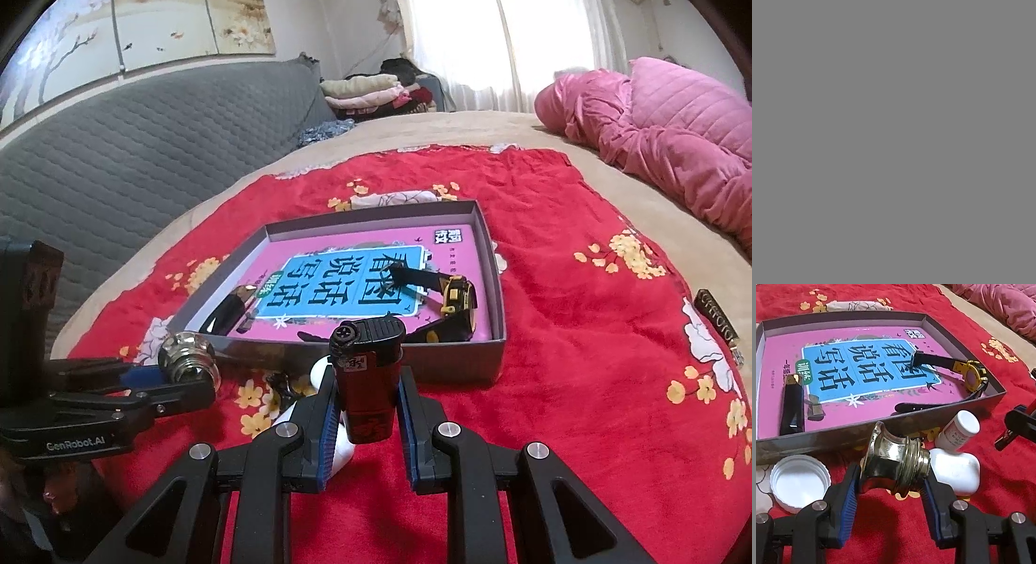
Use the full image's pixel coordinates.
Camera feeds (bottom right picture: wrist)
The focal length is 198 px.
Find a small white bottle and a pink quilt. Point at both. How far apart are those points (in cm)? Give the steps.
Small white bottle: pixel (959, 430), depth ≈ 17.3 cm
Pink quilt: pixel (1005, 295), depth ≈ 58.1 cm
Difference across the image ≈ 64.2 cm
Depth difference = 58.1 - 17.3 = 40.8 cm
Total distance = √(difference across the image² + depth difference²) = √(64.2² + 40.8²) = 76.1 cm
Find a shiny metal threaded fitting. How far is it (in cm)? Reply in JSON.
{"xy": [896, 462], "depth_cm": 9.5}
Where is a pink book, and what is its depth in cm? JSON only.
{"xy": [841, 362], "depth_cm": 24.2}
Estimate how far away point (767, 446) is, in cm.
13.0
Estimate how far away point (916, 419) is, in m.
0.18
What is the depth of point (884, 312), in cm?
31.7
